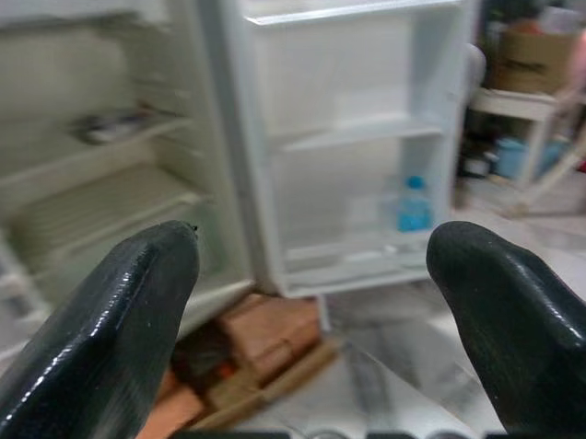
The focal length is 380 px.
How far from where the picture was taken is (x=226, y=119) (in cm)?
69.9

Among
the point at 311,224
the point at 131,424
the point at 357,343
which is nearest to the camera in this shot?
the point at 131,424

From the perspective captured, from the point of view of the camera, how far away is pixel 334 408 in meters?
0.892

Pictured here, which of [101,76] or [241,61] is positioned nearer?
[241,61]

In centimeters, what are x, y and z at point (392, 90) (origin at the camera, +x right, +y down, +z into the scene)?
(18.4, -23.8, 69.6)

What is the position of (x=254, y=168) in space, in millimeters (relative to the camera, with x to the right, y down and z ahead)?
(-69, -92, 688)

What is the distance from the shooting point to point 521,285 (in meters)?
0.068

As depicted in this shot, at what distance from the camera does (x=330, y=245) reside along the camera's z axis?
79.7 cm

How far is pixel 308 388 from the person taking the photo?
0.940m

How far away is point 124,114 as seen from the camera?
71.8cm

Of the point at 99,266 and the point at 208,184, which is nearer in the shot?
the point at 99,266

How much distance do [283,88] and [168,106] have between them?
0.302 metres

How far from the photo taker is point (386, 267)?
2.752 ft

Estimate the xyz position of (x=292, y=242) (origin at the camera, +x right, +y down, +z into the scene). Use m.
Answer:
(-0.001, 0.047, 0.778)

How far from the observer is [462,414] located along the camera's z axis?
85.0 centimetres

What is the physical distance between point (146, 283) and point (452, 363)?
1052 millimetres

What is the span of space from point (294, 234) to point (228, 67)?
33.5 centimetres

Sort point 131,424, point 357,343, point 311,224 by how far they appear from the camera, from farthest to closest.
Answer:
point 357,343 → point 311,224 → point 131,424

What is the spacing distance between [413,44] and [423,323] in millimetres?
749

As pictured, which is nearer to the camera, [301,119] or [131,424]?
[131,424]

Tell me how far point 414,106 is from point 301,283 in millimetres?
425

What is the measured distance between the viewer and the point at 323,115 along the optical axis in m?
0.697

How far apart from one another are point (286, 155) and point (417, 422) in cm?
65.9
